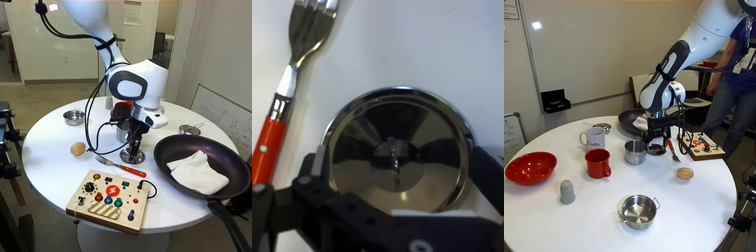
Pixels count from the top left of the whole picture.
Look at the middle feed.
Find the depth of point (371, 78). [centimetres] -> 15.9 centimetres
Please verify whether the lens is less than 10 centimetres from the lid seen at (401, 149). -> No
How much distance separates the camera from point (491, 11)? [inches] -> 6.1 inches
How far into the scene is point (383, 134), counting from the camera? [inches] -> 6.4 inches
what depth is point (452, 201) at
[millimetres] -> 173 millimetres
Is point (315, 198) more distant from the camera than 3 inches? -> Yes
